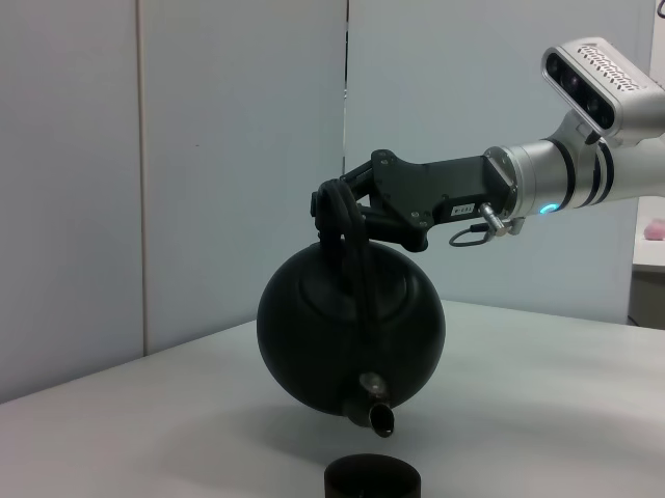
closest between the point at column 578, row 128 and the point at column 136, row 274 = The point at column 578, row 128
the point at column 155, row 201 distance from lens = 62.8 cm
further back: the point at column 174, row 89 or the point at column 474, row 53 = The point at column 474, row 53
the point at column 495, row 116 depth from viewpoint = 84.3 cm
